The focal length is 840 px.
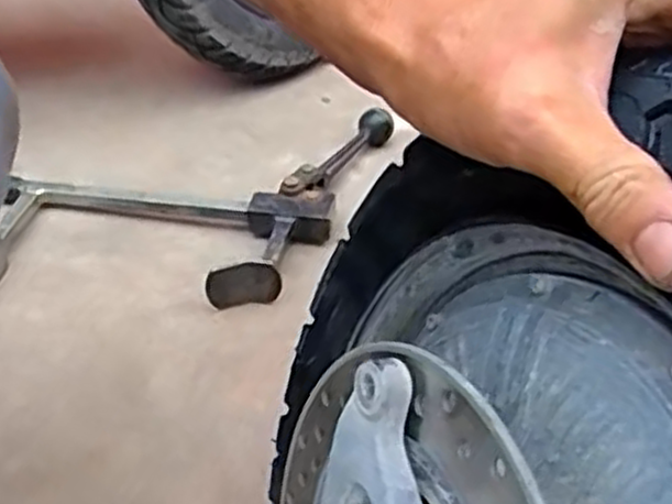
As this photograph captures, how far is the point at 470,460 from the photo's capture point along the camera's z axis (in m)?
0.243

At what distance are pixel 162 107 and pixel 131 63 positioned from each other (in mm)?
131

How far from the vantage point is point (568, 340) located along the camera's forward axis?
0.277m

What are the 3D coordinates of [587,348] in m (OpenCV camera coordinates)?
(0.082, 0.031, 0.270)

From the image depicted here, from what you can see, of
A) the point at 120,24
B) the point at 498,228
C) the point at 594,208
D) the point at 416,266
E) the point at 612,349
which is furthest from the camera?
the point at 120,24

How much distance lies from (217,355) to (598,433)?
0.488 meters

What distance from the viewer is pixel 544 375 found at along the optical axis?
0.281m

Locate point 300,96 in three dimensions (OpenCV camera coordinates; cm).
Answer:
(-4.2, -18.6, 102.0)

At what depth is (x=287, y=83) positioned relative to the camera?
103.5 centimetres

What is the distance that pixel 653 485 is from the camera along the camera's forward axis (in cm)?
23.8

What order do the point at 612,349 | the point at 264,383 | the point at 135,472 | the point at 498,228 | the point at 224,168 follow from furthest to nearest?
the point at 224,168, the point at 264,383, the point at 135,472, the point at 498,228, the point at 612,349

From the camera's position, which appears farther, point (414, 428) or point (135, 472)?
point (135, 472)

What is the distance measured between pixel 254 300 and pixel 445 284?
0.397 meters

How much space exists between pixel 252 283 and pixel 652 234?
52.6cm

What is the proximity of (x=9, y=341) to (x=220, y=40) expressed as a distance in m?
0.412

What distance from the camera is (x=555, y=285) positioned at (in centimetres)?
29.7

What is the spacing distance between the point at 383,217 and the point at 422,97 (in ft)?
0.373

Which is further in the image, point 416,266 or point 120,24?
point 120,24

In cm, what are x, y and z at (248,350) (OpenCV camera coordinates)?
(-7.4, 8.3, 70.2)

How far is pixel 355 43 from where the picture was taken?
11.31 inches

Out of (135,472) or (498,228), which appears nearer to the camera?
(498,228)

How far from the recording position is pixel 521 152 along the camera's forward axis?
0.800ft

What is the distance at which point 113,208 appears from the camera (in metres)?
0.833
